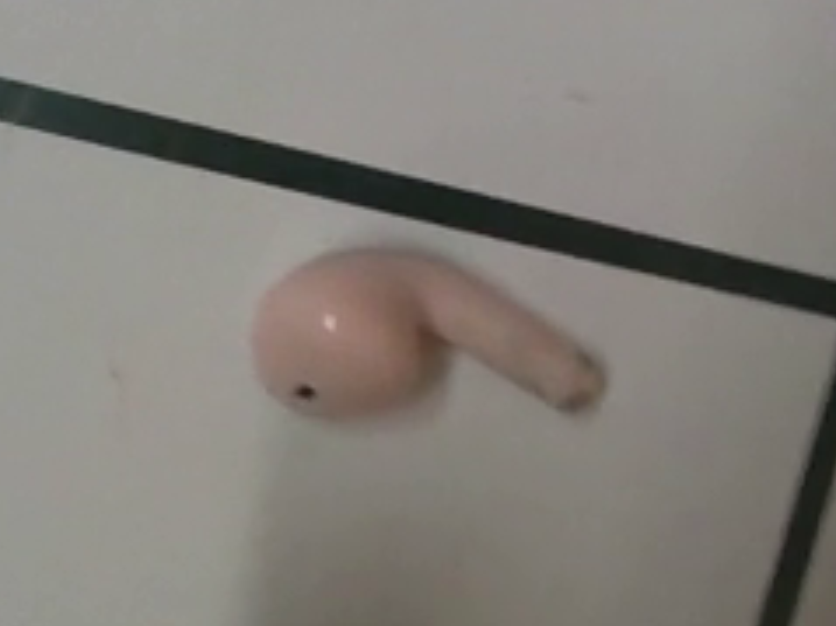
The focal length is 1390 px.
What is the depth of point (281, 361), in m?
0.131
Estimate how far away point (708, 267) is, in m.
0.138
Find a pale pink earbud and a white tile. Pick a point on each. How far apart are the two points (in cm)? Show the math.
Pale pink earbud: pixel (355, 333), depth ≈ 13.1 cm
White tile: pixel (463, 624), depth ≈ 14.0 cm
Offset in the image plane ≈ 3.2 cm
Depth offset = 14.0 − 13.1 = 0.9 cm
Straight-line distance = √(offset in the image plane² + depth offset²) = √(3.2² + 0.9²) = 3.3 cm
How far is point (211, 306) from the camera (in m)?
0.132
